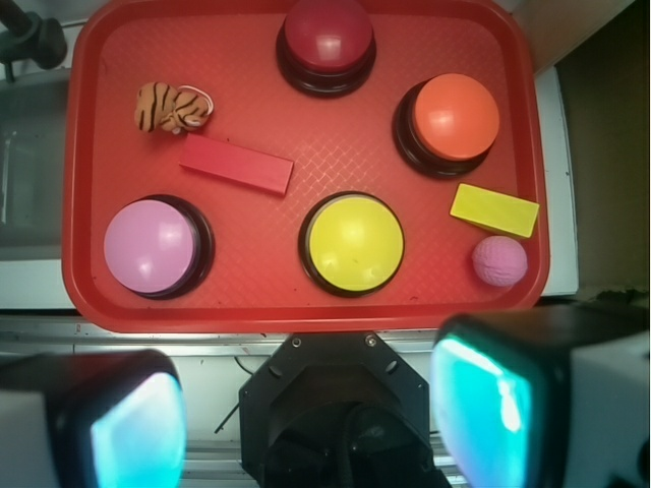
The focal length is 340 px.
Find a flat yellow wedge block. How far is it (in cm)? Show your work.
Position in the image: (495, 210)
Endpoints: (453, 200), (535, 222)
Span in pixels = √((535 - 453)² + (222 - 200)²) = 85 px
Physical span ≈ 6.7 cm
Distance from the camera = focal length × physical span / span in pixels = 340 × 6.7 / 85 = 26.8 cm
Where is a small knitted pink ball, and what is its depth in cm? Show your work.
Position in the image: (498, 260)
Endpoints: (472, 261), (527, 261)
Span in pixels = 527 - 472 = 55 px
Physical span ≈ 4.2 cm
Distance from the camera = focal length × physical span / span in pixels = 340 × 4.2 / 55 = 26.0 cm
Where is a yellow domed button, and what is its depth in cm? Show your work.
Position in the image: (353, 243)
Endpoints: (351, 192), (351, 296)
Span in pixels = 296 - 192 = 104 px
Physical span ≈ 7.6 cm
Distance from the camera = focal length × physical span / span in pixels = 340 × 7.6 / 104 = 24.8 cm
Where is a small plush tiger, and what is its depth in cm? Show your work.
Position in the image: (171, 107)
Endpoints: (136, 105), (212, 111)
Span in pixels = √((212 - 136)² + (111 - 105)²) = 76 px
Physical span ≈ 5.5 cm
Distance from the camera = focal length × physical span / span in pixels = 340 × 5.5 / 76 = 24.6 cm
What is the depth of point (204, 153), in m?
0.262
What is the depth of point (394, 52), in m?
0.286
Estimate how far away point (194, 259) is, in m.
0.242
